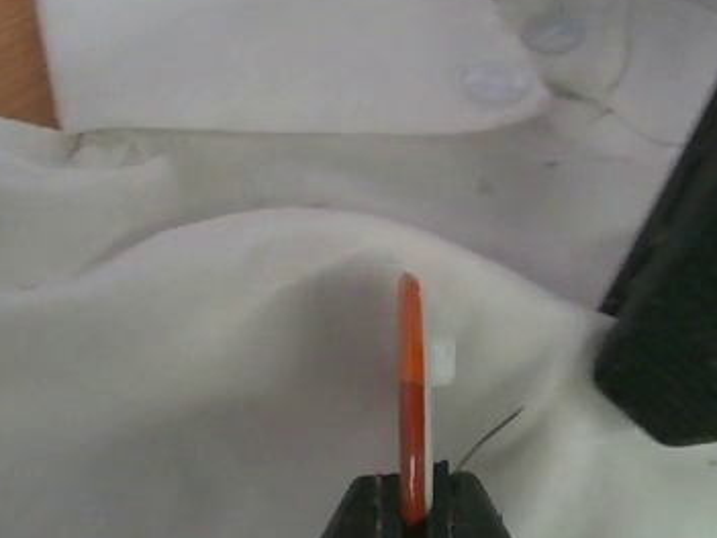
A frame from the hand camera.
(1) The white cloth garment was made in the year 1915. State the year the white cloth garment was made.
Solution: 1915
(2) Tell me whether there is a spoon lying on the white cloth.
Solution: No, there is no spoon.
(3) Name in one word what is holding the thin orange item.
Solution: Gripper
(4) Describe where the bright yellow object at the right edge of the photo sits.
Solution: The object at the right edge is black, not yellow, and it sits against the white cloth.
(5) Say the depth of the spot near (411,385). Report lengths in millimeters. Digits only.
Solution: 94
